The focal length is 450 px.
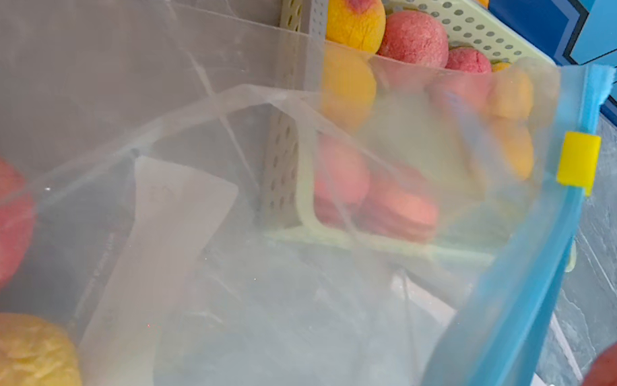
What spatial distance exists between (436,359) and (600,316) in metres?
0.59

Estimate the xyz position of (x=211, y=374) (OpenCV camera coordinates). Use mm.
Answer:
(-53, 102, 304)

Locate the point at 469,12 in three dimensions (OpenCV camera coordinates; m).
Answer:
(0.142, -0.150, 0.374)

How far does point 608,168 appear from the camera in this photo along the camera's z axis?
2.076 ft

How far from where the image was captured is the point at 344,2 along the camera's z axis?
32.8cm

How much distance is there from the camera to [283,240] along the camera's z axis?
33.4cm

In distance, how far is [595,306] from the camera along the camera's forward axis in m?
0.54

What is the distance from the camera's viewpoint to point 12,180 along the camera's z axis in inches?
10.76

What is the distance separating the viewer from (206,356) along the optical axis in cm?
30.4

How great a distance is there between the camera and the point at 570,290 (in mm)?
512

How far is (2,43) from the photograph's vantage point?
0.28 meters

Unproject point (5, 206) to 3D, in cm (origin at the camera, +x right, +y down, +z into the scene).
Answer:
(-14.0, 0.5, 26.9)

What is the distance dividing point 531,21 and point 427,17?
298mm

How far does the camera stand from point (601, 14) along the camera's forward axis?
0.51 meters
